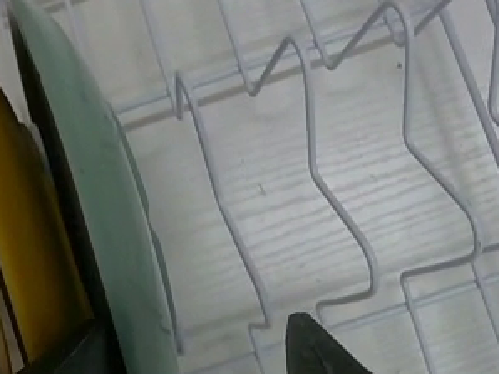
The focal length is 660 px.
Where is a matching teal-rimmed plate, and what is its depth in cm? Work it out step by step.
Pixel: (94, 175)
Endpoints: (73, 243), (146, 221)
Apparent span = sqrt((146 - 73)**2 + (243 - 221)**2) = 76 px
True span ~ 1.7 cm
Distance from the camera = focal length * true span / apparent span = 660 * 1.7 / 76 = 14.8 cm
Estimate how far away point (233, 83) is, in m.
0.287
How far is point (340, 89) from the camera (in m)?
0.283
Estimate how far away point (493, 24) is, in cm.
27.9
